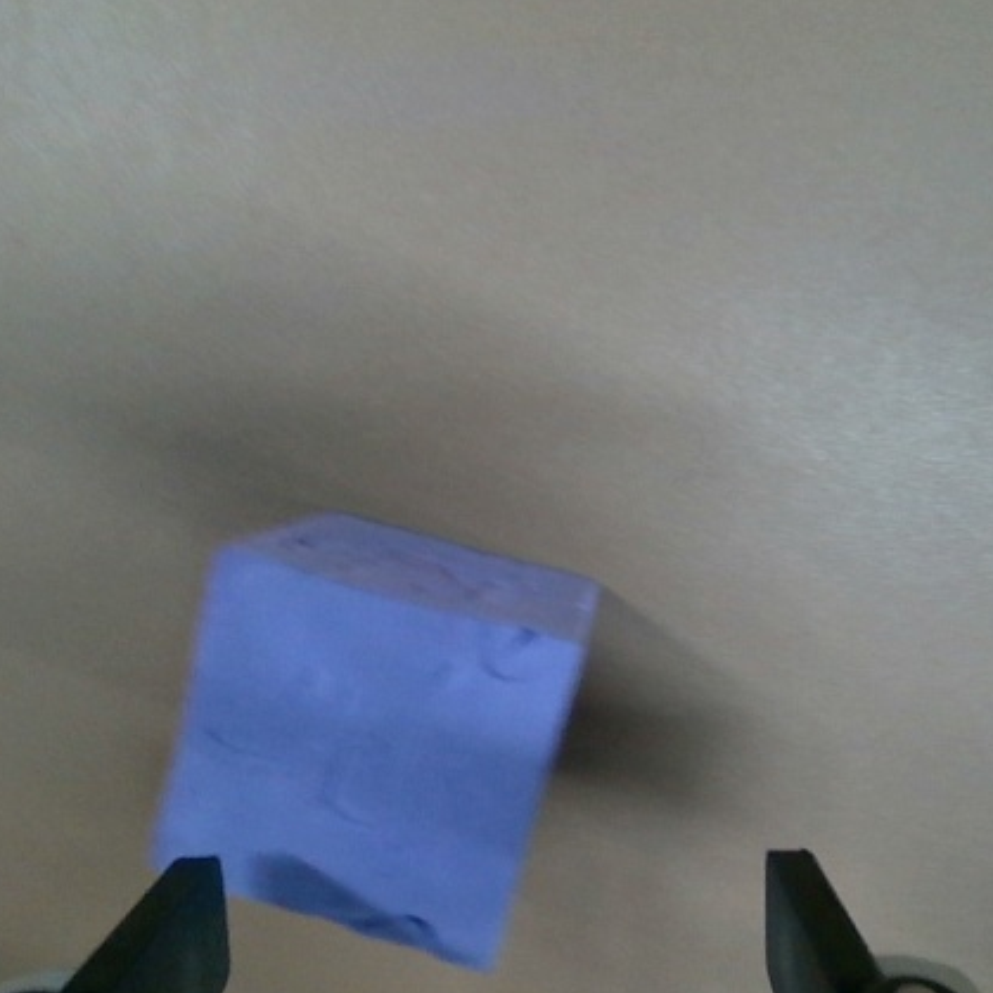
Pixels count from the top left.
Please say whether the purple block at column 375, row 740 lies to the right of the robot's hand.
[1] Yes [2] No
2

